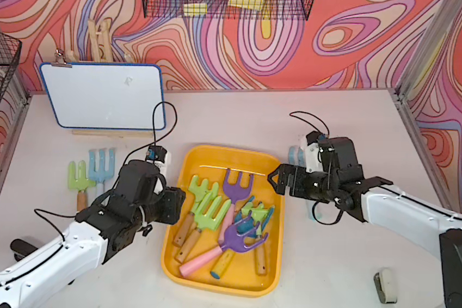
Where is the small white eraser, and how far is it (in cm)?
(386, 283), 82.7 cm
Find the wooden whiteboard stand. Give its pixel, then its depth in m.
(75, 131), 1.096 m
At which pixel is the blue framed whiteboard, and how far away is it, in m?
(125, 88), 0.985 m
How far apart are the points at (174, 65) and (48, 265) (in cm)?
78.9
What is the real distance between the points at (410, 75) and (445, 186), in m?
0.343
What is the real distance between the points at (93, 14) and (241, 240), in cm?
69.2
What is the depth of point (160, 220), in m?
0.770
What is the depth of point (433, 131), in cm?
112.6
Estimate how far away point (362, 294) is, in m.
0.851
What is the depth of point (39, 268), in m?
0.498
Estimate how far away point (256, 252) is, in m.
0.892
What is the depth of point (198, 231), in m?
0.921
